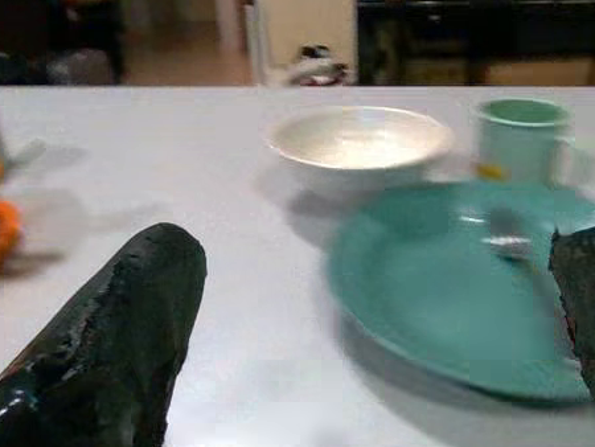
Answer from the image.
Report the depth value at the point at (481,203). 0.398 m.
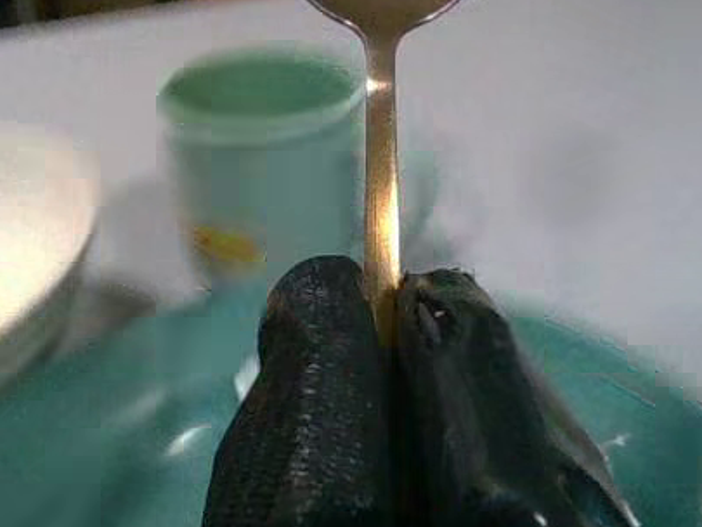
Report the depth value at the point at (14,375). 0.189 m.
